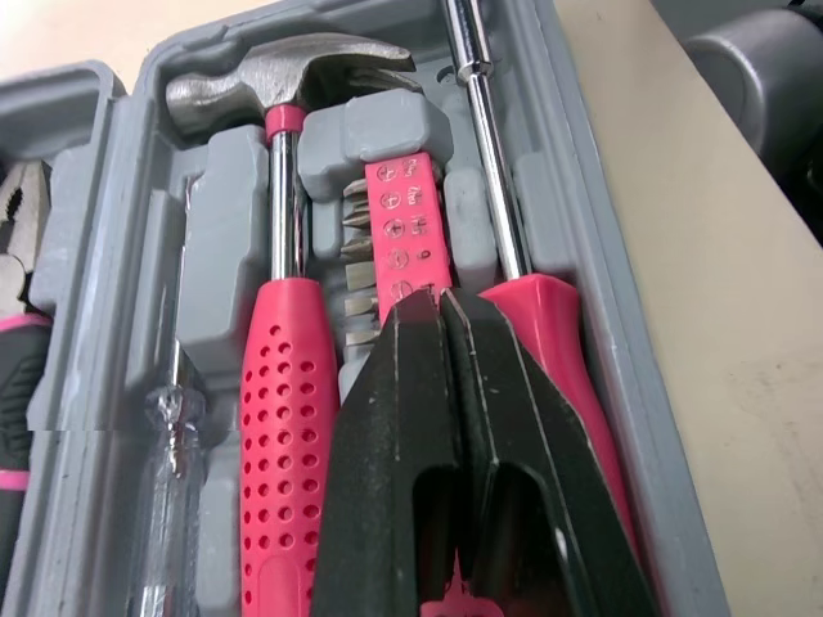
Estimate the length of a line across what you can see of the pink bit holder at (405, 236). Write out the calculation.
Actual size ~ 1.6 cm
Opposite edges: (372, 240), (444, 233)
Apparent size = sqrt((444 - 372)**2 + (240 - 233)**2) = 72 px
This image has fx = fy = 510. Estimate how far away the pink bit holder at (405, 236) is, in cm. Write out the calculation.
Distance from the camera = focal length * actual size / apparent size = 510 * 1.6 / 72 = 11.3 cm
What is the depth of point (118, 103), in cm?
16.0
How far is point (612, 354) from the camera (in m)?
0.092
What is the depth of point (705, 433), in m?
0.094
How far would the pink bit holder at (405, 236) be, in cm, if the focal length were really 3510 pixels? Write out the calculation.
Distance from the camera = focal length * actual size / apparent size = 3510 * 1.6 / 72 = 78.0 cm
